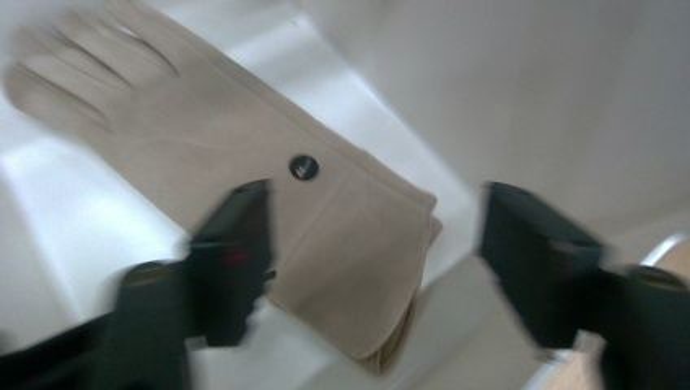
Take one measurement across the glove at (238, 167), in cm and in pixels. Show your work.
Actual span ≈ 23.4 cm
Endpoints: (53, 36), (414, 292)
Span in the image = √((414 - 53)² + (292 - 36)²) = 443 px
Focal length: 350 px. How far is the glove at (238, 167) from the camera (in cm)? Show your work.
Distance = focal length · actual span / span in the image = 350 · 23.4 / 443 = 18.5 cm
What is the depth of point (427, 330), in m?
0.17
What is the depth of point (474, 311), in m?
0.18
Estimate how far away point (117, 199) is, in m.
0.18
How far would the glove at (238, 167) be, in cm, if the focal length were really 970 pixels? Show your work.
Distance = focal length · actual span / span in the image = 970 · 23.4 / 443 = 51.2 cm
